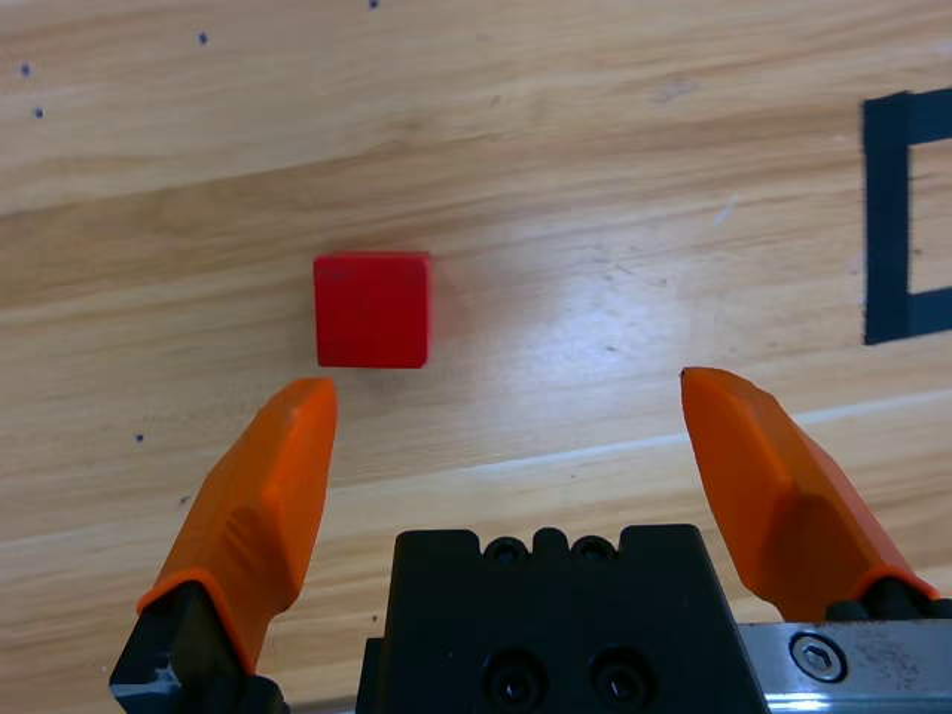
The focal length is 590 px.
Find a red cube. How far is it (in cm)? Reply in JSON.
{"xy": [374, 308], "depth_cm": 20.8}
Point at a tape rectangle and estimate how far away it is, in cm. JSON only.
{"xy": [888, 223], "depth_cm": 24.7}
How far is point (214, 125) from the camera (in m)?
0.231
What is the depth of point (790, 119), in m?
0.237
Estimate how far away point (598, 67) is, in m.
0.230
